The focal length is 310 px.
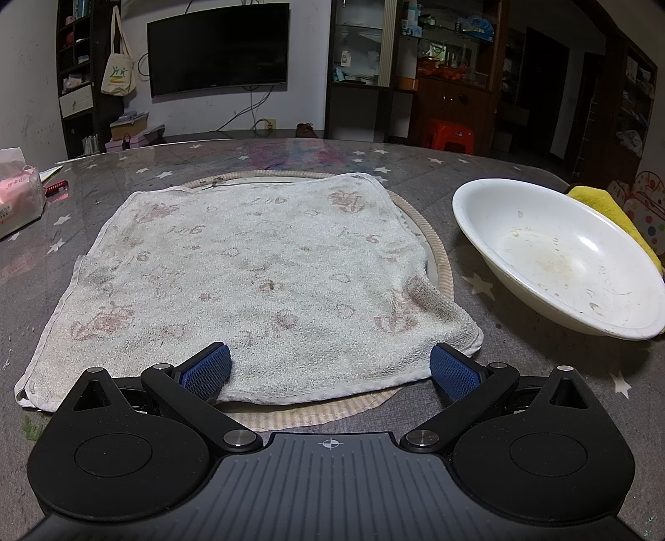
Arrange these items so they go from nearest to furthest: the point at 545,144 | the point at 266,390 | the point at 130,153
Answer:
the point at 266,390, the point at 130,153, the point at 545,144

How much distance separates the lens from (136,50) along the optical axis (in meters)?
1.494

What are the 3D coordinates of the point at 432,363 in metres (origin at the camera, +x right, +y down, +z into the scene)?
(0.047, 0.041, 0.135)

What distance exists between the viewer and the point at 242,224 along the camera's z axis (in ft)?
0.856

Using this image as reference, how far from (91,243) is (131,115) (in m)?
2.300

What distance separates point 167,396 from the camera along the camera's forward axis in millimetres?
72

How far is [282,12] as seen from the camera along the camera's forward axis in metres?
1.497

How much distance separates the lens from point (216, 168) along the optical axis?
1.211 ft

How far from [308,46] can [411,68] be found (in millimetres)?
728

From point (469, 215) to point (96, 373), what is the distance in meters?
0.257

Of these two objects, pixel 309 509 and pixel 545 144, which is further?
pixel 545 144

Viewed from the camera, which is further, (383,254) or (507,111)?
(507,111)

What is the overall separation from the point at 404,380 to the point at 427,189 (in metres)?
0.270

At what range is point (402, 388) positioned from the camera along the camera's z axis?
141 mm

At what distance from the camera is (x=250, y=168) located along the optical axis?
0.369m

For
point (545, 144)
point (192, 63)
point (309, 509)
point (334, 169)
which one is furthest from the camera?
point (545, 144)

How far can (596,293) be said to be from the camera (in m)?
0.199

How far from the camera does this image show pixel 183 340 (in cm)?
15.8

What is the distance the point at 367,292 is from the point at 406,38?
2.170 meters

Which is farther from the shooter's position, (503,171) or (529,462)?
(503,171)

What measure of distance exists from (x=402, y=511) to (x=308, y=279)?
0.567ft

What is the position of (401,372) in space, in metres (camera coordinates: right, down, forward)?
(0.035, 0.049, 0.145)

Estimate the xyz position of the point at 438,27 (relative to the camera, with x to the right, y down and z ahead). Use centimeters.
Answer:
(81.3, -186.2, 169.6)
